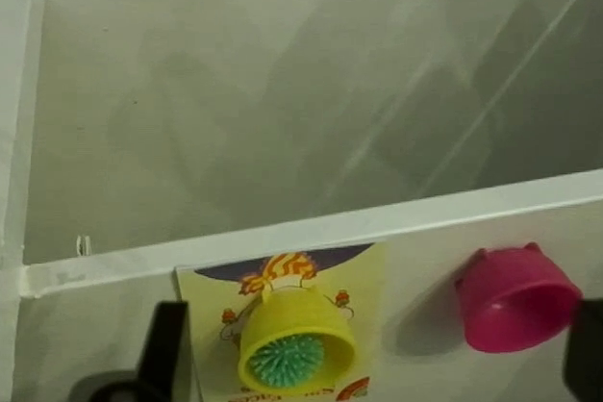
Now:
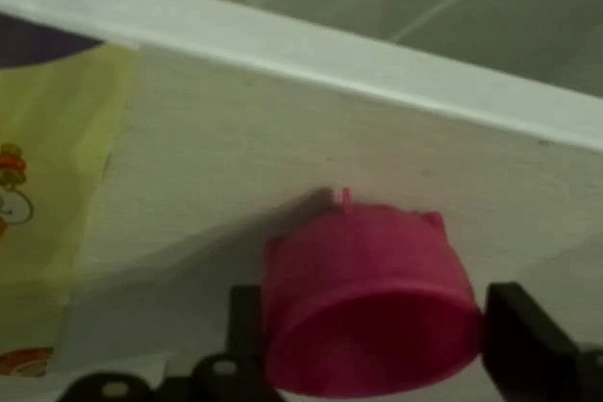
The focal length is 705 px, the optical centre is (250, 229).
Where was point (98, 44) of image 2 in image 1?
[372, 244]
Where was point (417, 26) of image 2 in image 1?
[504, 90]
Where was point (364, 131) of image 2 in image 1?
[488, 231]
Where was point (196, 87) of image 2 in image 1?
[411, 242]
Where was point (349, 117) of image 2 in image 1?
[479, 229]
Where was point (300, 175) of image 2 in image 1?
[466, 258]
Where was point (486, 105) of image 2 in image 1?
[540, 200]
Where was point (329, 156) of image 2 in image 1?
[476, 246]
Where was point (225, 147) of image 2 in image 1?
[429, 259]
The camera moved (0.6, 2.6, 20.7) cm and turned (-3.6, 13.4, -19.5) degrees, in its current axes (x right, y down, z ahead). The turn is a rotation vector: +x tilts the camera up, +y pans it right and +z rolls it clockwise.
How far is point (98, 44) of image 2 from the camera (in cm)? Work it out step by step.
Same point in image 1: (372, 244)
Lens distortion: small
Without the rotation = (372, 244) rotated by (3.6, -13.4, 19.5) degrees = (205, 212)
Shift in y = 212 - 44 = 168 px
Pixels from centre = 212 - 229 = -17 px
Depth = (focal length * move down - pixels from centre * move ahead) / shift = (705 * 2.6 - (-17) * 20.7) / 168 = (1833 - (-351.9)) / 168 = 2184.9 / 168 = 13.0 cm
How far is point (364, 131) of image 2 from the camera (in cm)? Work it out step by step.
Same point in image 1: (488, 231)
Lens distortion: small
Without the rotation = (488, 231) rotated by (3.6, -13.4, 19.5) degrees = (311, 237)
Shift in y = 237 - 131 = 106 px
Pixels from centre = 237 - 229 = 8 px
Depth = (focal length * move down - pixels from centre * move ahead) / shift = (705 * 2.6 - 8 * 20.7) / 106 = (1833 - 165.6) / 106 = 1667.4 / 106 = 15.7 cm
